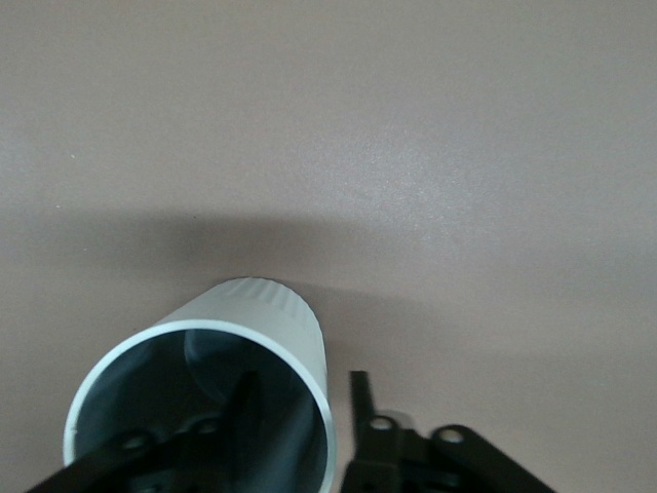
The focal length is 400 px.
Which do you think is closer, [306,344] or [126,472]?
[126,472]

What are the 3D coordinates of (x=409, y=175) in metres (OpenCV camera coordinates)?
(0.040, -0.037, 0.203)

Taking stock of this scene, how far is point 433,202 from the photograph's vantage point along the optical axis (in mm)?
205

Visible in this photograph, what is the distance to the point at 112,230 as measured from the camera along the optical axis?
20.3 centimetres

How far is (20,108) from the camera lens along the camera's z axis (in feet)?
0.642

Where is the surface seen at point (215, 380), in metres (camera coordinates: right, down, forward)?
(-0.062, 0.071, 0.212)

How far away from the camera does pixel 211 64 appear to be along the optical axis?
196 millimetres

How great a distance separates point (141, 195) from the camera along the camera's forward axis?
7.92 inches

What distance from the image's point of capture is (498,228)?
207 millimetres

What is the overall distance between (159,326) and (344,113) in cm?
13.3

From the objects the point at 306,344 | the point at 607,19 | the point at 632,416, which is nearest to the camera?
the point at 306,344

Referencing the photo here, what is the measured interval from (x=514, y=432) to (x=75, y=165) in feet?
0.895

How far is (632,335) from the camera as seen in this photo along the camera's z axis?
0.214m

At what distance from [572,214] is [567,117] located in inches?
1.96

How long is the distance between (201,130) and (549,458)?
25.8 centimetres

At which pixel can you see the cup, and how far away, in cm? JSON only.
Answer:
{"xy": [261, 307], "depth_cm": 16.0}

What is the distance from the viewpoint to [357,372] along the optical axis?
0.510 ft
